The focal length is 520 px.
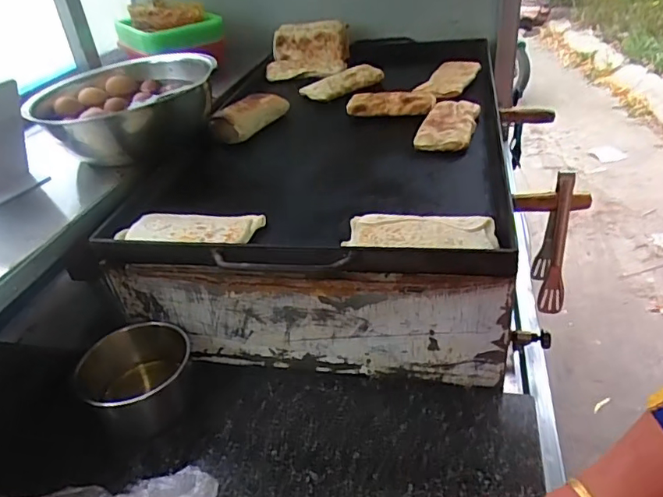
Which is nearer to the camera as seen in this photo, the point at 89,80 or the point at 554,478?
the point at 554,478

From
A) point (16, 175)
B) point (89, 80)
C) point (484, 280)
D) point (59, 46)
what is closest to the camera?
point (484, 280)

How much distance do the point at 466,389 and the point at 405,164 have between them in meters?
0.321

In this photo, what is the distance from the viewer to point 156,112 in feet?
2.307

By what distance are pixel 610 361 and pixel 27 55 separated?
180.5 centimetres

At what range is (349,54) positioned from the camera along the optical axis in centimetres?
121.7

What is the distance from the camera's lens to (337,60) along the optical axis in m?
1.222

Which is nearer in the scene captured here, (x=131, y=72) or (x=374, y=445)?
(x=374, y=445)

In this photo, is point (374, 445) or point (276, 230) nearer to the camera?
point (374, 445)

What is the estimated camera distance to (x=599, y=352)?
169.9 centimetres

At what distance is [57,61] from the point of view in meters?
1.091

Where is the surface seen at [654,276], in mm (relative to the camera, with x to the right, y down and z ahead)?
(1213, 107, 1968)

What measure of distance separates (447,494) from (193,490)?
25.6cm

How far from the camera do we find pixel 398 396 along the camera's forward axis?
2.128ft

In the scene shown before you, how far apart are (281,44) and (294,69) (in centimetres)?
10.7

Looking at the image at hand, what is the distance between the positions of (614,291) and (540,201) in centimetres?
139.6

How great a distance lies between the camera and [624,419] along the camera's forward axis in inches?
56.79

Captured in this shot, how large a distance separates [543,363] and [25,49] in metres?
1.163

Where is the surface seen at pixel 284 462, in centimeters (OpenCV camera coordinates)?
(-5.2, 23.7, 58.4)

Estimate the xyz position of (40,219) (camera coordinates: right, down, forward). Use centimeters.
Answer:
(-42.6, -4.3, 76.6)

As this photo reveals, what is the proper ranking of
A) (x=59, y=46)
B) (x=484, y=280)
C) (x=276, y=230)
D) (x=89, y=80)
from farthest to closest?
(x=59, y=46) > (x=89, y=80) > (x=276, y=230) > (x=484, y=280)

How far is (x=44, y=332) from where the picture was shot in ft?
2.751

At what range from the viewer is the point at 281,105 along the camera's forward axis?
949mm
